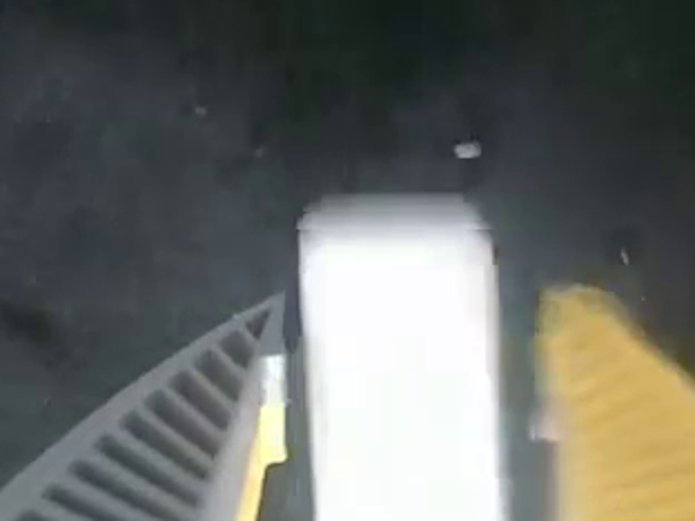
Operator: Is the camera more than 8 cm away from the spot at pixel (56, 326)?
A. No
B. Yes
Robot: B. Yes
